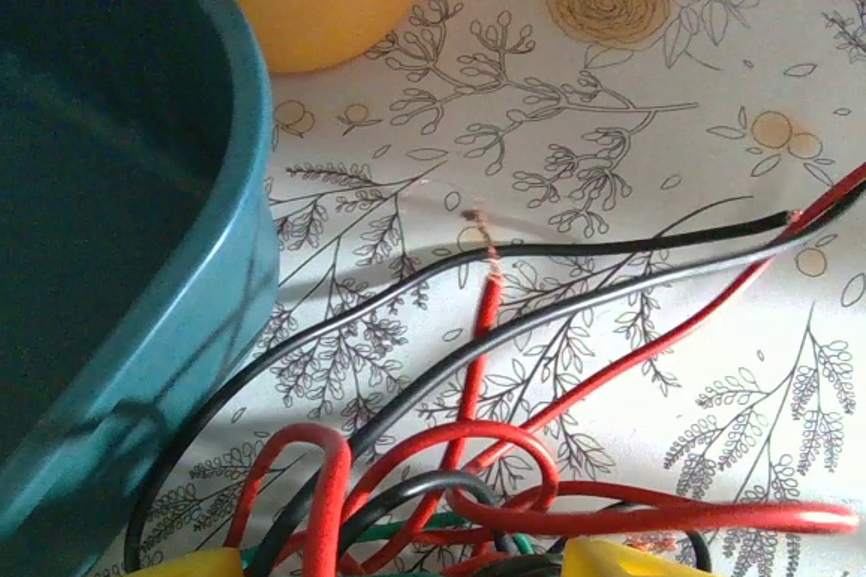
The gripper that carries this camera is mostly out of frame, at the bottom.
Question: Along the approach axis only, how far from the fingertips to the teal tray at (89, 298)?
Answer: 0.077 meters

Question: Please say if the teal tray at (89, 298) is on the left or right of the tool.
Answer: left

